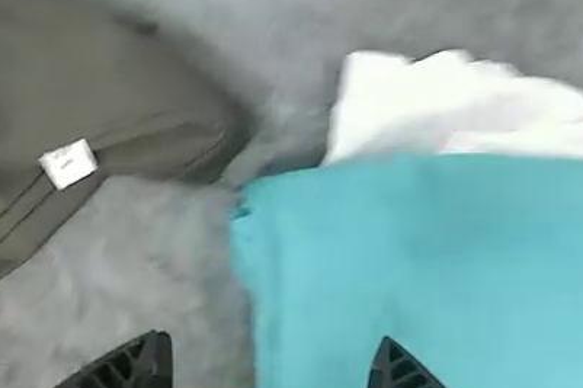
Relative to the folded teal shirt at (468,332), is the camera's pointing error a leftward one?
Yes.

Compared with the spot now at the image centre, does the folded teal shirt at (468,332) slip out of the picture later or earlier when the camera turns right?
Later.

